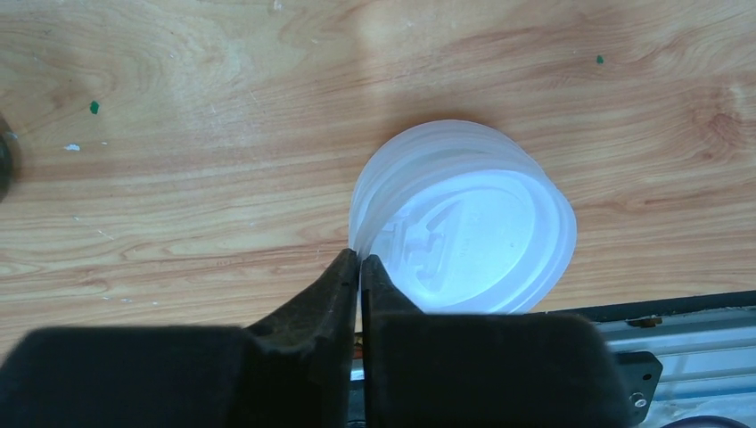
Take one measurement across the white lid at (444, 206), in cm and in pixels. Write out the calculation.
Real size: about 9.9 cm
Edge pixels: (380, 150), (545, 293)
Size in pixels = sqrt((545 - 380)^2 + (293 - 150)^2) = 218 px
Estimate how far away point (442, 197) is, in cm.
14.1
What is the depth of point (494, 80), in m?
0.18
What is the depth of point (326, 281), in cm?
10.8
